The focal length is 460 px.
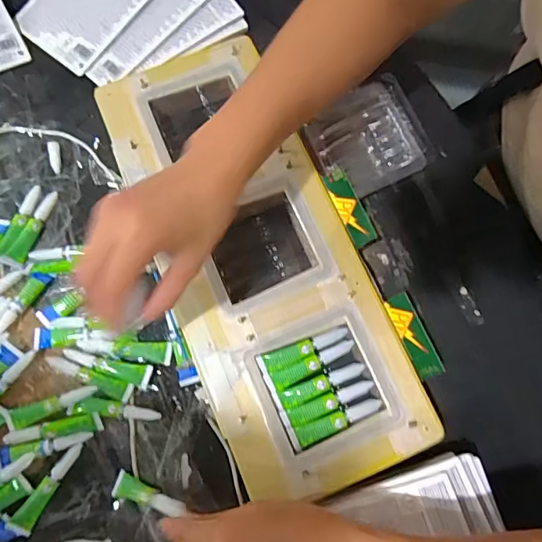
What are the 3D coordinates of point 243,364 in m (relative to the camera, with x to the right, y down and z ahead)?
(-0.024, 0.079, 0.392)

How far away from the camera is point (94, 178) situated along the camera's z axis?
18.61 inches

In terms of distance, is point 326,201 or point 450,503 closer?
point 450,503

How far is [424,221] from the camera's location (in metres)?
0.472

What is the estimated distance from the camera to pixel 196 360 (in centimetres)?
39.6

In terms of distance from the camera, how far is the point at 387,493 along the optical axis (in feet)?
1.201

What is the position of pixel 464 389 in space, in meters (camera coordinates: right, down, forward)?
(0.178, 0.109, 0.426)

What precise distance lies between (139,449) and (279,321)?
0.170 meters

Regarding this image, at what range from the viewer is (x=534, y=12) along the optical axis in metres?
0.252

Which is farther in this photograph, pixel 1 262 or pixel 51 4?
pixel 51 4

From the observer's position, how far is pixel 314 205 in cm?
43.1

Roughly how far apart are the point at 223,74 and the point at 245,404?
321mm

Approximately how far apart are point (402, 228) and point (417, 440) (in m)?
0.201

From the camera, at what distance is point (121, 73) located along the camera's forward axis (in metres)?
0.496

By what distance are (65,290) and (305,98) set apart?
0.946ft

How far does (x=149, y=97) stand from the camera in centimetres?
45.6

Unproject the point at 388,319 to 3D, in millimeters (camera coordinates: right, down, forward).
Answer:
(103, 43, 406)

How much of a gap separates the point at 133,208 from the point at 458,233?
1.122ft

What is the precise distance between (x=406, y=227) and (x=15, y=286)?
38.4 centimetres

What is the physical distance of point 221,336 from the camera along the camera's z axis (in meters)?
0.398

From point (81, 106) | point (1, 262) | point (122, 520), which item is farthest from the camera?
point (81, 106)

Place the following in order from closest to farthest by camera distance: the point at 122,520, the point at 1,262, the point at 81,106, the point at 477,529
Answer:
the point at 477,529, the point at 122,520, the point at 1,262, the point at 81,106
